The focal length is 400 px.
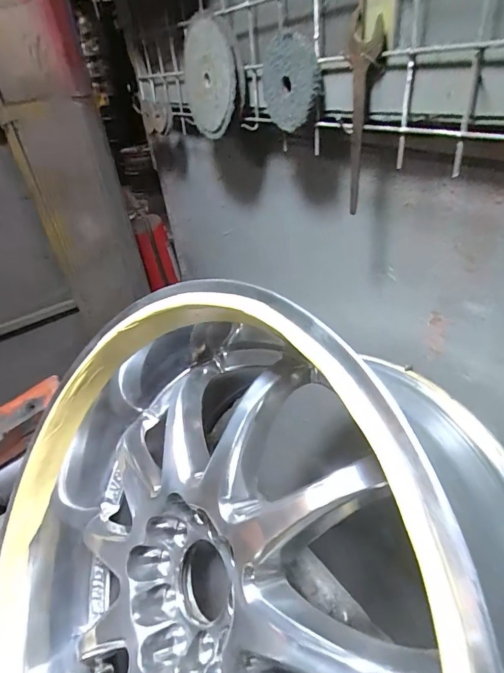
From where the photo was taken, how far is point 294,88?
0.407 metres

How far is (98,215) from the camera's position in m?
1.254

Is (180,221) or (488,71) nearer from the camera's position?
(488,71)

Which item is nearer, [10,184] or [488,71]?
[488,71]

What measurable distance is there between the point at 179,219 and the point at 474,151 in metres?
0.684

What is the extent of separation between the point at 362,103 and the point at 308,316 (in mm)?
230

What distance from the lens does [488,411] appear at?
1.413 feet

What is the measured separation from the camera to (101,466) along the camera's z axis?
489 millimetres

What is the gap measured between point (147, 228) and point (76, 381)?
115.6 cm

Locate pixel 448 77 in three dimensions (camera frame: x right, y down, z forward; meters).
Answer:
(0.146, -0.192, 0.299)

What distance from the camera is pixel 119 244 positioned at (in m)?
1.330

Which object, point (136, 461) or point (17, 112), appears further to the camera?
point (17, 112)

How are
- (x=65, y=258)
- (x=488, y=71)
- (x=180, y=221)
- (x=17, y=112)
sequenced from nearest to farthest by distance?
(x=488, y=71)
(x=180, y=221)
(x=17, y=112)
(x=65, y=258)

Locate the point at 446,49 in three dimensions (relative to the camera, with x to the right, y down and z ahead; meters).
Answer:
(0.140, -0.207, 0.290)

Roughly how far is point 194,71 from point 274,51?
6.64 inches

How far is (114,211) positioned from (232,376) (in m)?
1.029

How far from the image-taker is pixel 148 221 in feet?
4.777

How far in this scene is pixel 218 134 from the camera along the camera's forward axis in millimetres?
544

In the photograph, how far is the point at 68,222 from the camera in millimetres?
1223

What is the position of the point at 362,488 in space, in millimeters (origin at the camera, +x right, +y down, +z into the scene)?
(72, 99, 261)

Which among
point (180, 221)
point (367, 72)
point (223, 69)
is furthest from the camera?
point (180, 221)

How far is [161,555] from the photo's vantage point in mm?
382

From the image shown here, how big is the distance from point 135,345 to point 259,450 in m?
0.163
